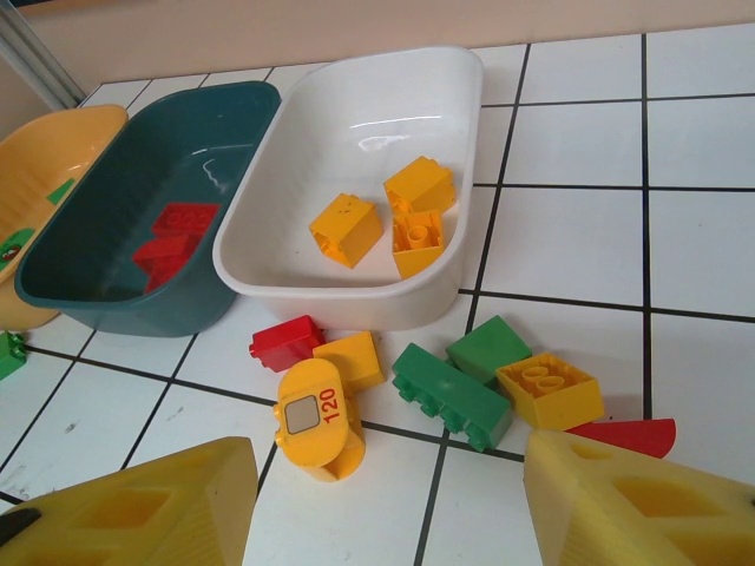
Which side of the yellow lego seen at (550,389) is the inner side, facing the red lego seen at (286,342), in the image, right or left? left
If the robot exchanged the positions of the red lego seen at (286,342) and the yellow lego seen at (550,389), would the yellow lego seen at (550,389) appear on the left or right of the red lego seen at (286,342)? left
